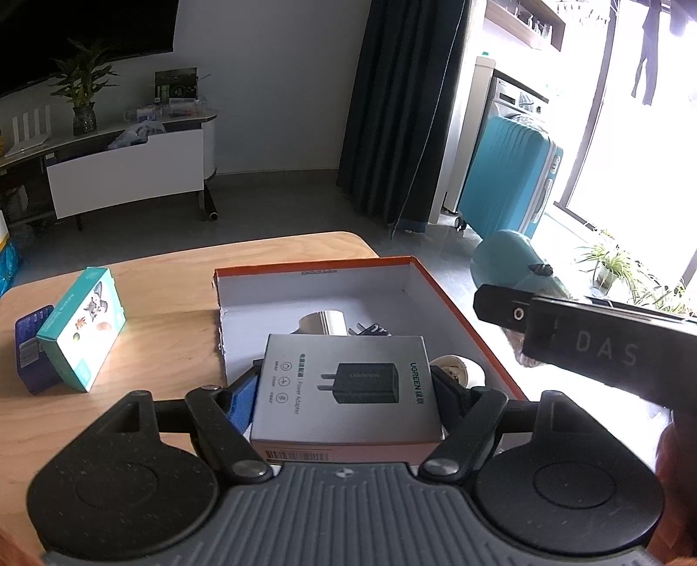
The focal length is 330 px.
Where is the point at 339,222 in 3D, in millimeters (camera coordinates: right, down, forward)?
(-33, -315, 1343)

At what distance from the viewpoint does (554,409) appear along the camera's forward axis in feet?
0.255

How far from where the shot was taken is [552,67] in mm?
1705

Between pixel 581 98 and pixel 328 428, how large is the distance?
112.09 inches

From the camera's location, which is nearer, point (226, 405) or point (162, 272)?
point (226, 405)

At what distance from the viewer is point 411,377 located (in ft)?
0.413

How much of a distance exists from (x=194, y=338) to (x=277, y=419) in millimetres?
216

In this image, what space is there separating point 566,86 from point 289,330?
280.6 cm

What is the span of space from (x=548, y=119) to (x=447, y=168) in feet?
3.144

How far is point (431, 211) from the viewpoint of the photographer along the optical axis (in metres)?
1.372

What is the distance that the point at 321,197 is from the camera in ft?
4.939

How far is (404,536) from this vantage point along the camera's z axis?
0.042 meters

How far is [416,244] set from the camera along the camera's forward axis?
4.294 feet

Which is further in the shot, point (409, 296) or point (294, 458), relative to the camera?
point (409, 296)

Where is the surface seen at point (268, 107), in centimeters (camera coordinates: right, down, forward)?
(-36.3, -88.3, 129.7)

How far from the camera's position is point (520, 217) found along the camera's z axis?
1156 millimetres

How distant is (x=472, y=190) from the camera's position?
4.572ft

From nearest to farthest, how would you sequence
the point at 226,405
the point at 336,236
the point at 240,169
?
1. the point at 226,405
2. the point at 336,236
3. the point at 240,169

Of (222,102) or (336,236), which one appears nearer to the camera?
(336,236)

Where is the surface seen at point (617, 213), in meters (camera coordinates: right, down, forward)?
(2.038, -0.636, 1.761)

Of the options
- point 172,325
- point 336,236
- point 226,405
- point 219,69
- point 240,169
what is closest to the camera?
point 226,405

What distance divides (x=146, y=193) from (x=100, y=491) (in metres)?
1.164

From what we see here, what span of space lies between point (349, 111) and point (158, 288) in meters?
1.390
